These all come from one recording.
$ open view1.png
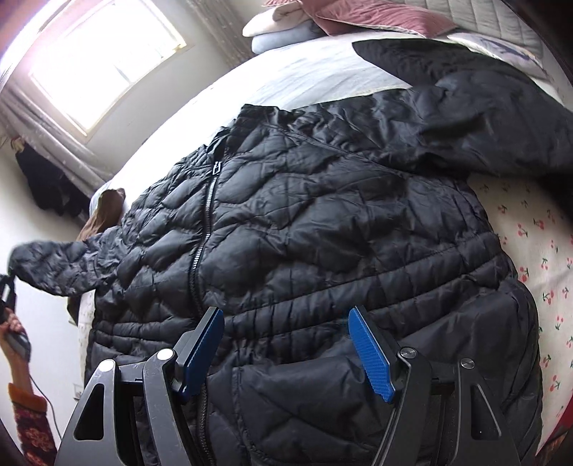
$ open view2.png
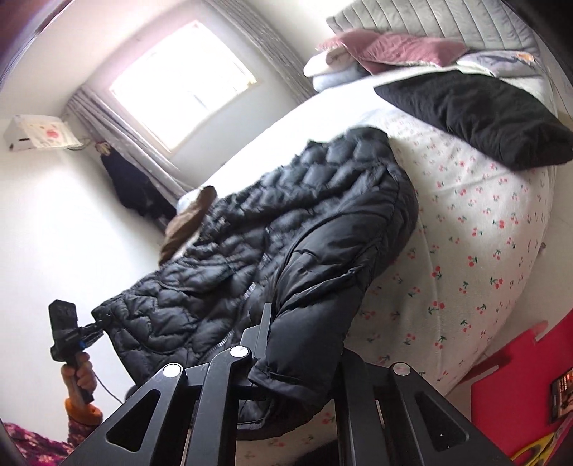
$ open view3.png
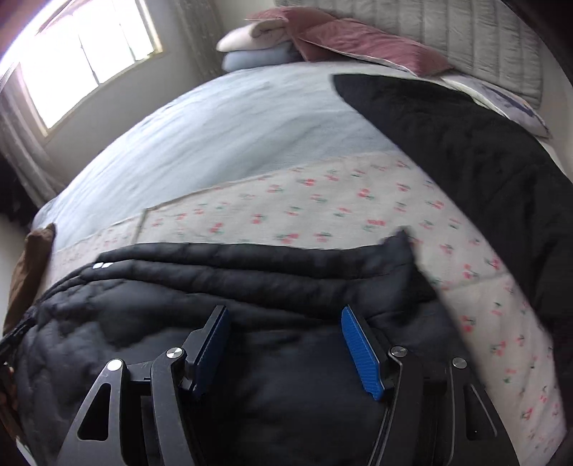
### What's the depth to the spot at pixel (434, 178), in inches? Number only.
7.1

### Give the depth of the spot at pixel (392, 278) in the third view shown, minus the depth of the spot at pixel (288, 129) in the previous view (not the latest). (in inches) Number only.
-37.7

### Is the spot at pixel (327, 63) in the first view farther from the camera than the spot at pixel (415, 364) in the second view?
Yes

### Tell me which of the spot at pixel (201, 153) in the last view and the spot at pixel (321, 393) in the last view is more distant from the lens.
spot at pixel (201, 153) in the last view

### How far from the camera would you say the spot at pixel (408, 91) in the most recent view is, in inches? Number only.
8.2

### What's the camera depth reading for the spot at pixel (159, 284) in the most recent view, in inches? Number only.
5.7

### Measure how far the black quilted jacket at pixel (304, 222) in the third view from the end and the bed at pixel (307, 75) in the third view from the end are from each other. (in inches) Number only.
22.7

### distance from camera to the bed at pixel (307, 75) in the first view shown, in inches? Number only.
19.3

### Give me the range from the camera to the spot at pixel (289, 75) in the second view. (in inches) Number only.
74.8

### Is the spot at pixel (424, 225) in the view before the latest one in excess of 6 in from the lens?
Yes

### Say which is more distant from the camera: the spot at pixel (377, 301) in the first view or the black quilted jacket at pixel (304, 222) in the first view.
black quilted jacket at pixel (304, 222) in the first view

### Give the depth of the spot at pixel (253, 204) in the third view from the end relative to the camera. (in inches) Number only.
8.7

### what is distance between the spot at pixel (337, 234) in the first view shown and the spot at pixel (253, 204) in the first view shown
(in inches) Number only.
3.7

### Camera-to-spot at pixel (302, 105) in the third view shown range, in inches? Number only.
14.6

